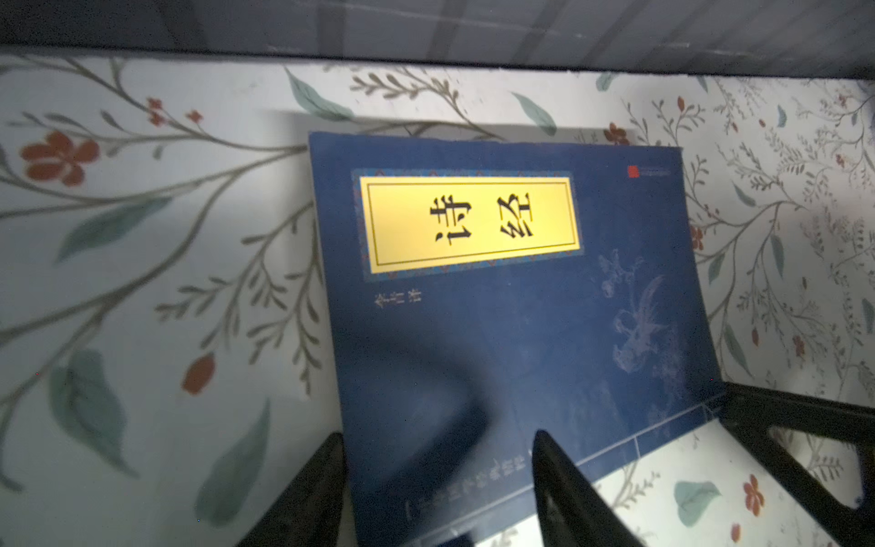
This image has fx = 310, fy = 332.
how far sideways is the navy book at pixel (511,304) from the tool tip
Use cm. Positive means right. 2.8
How far forward until the jaws are level with the navy book (cm)? 3.7
Homework: given the wrist camera view, must the robot's hand move up or down to point directly at the navy book? up
